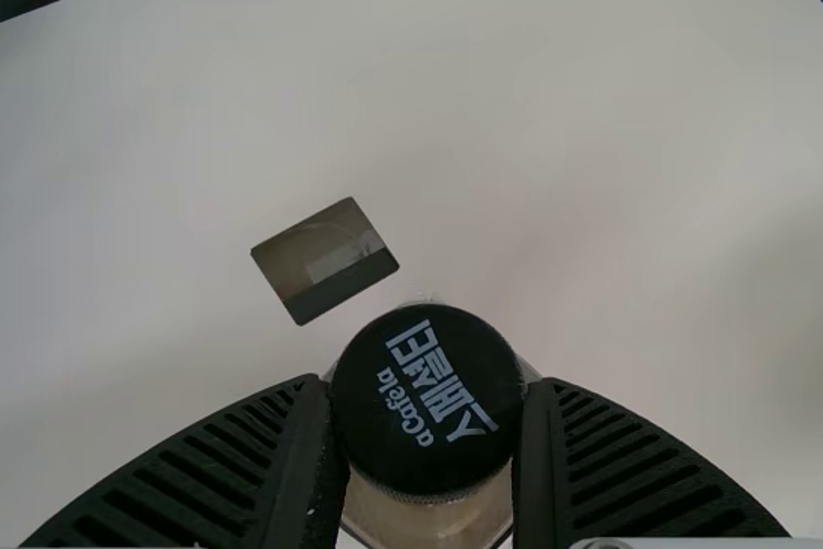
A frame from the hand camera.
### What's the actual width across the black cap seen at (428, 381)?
0.038 m.

